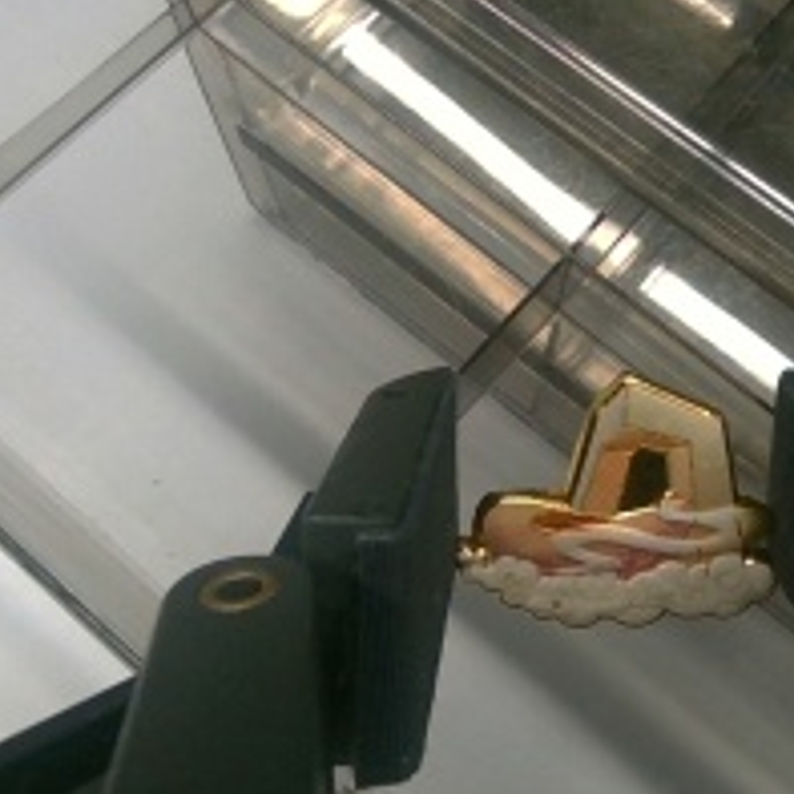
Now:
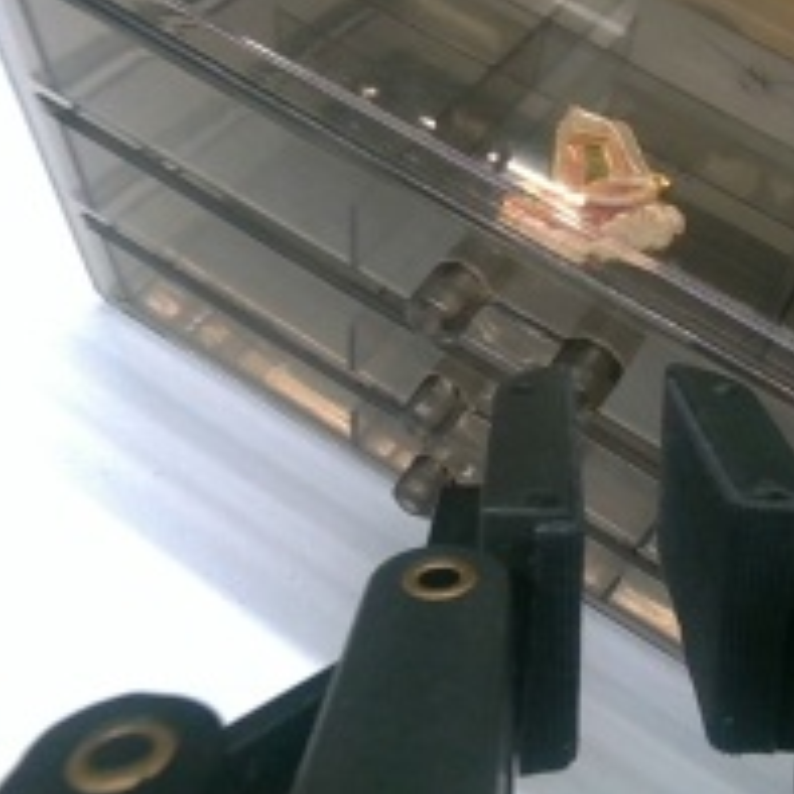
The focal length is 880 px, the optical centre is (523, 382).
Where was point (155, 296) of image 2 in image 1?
[314, 224]
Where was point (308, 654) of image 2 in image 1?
hidden
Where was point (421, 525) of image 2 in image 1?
hidden
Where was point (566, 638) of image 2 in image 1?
on the gripper
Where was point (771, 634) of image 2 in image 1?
on the gripper
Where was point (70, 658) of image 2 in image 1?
hidden
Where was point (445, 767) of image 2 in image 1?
on the gripper
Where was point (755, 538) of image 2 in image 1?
on the gripper
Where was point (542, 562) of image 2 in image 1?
on the gripper
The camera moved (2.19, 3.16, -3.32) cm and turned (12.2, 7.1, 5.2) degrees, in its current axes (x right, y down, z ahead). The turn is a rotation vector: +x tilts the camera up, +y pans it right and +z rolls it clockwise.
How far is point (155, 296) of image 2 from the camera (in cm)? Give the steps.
Same point in image 1: (314, 224)
Lens distortion: small
With the camera's turn undone = (314, 224) rotated by (-12.2, -7.1, -5.2) degrees = (193, 436)
Shift in y = 436 - 296 = 140 px
Pixels from centre = 436 - 382 = 54 px
Depth = (focal length · move down - pixels from centre · move ahead) / shift = (880 · 3.16 - 54 · (-3.32)) / 140 = (2780.8 - (-179.28)) / 140 = 2960.08 / 140 = 21.1 cm
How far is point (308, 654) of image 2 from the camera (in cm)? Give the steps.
Same point in image 1: hidden, so can't triangulate
Depth by eye ≈ 19.1 cm
